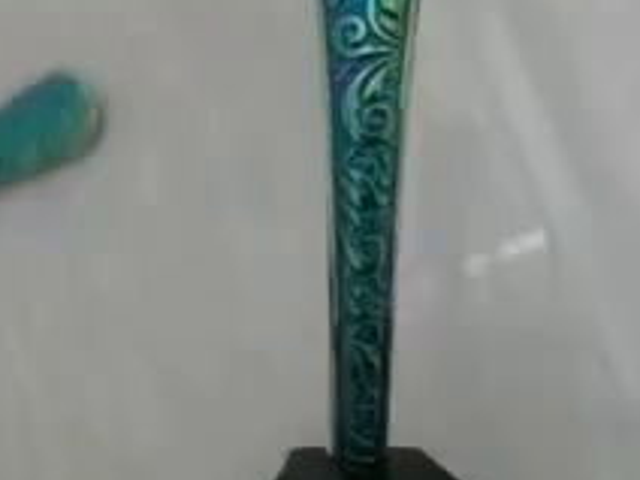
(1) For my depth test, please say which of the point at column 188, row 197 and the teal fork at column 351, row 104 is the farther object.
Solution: point at column 188, row 197
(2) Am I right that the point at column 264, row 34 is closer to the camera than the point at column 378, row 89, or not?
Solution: no
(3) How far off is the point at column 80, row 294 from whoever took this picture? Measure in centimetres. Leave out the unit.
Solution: 21.8
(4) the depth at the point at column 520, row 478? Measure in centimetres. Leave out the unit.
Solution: 19.7
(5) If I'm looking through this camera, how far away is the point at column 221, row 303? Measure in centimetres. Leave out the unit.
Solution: 21.2
